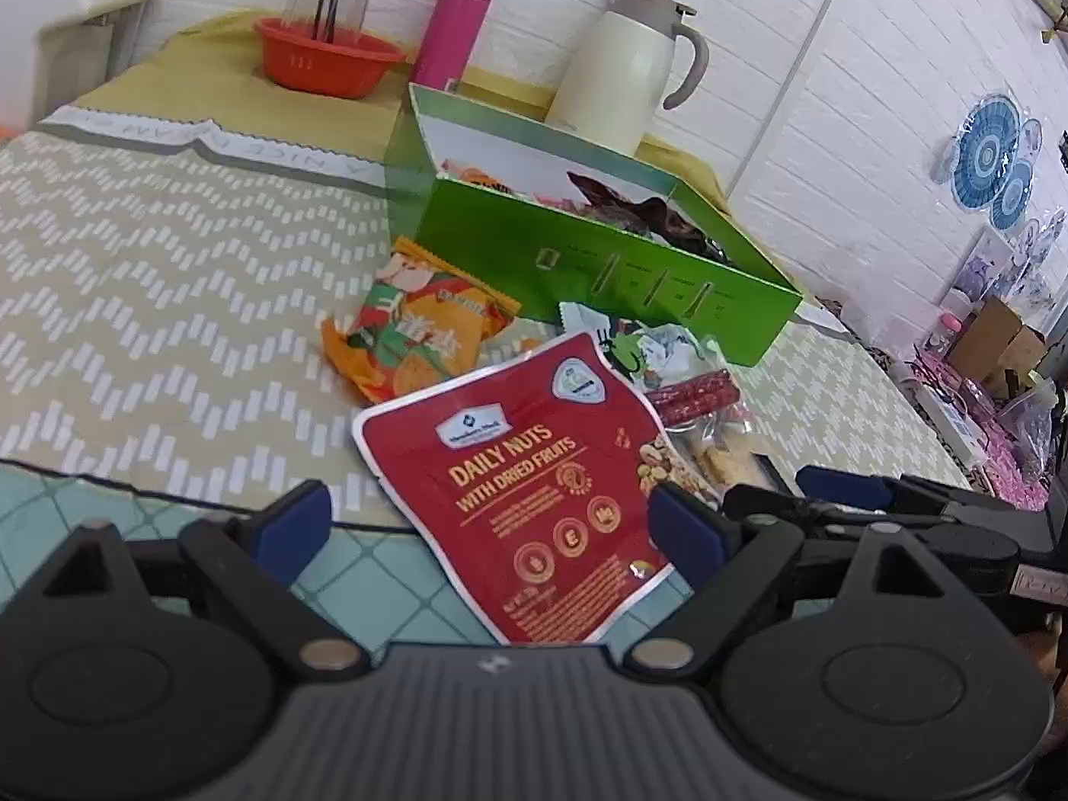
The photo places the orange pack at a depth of 25 cm.
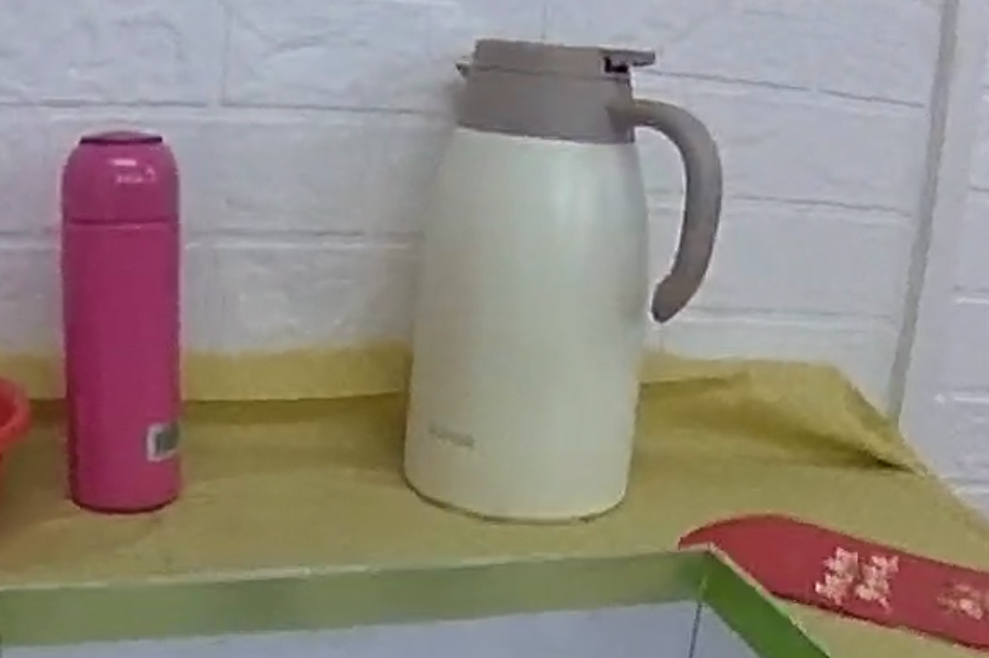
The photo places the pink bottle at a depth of 62 cm.
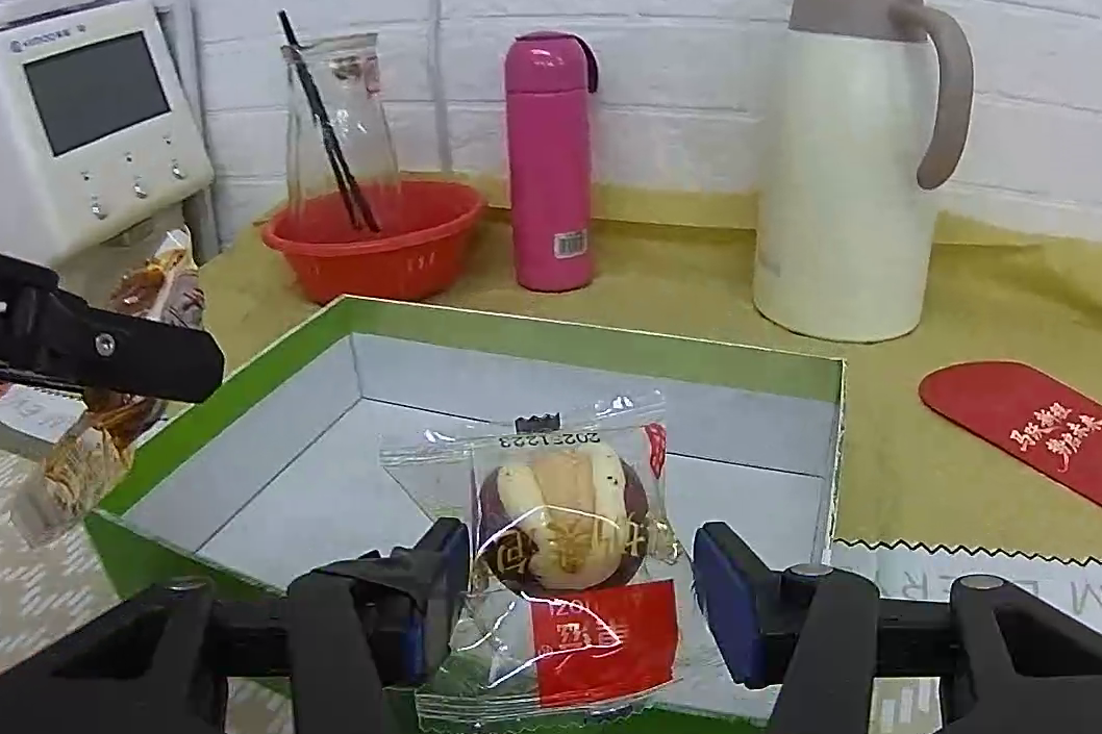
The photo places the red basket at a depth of 57 cm.
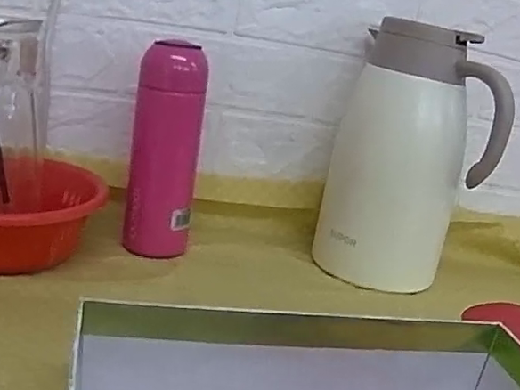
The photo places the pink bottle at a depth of 57 cm.
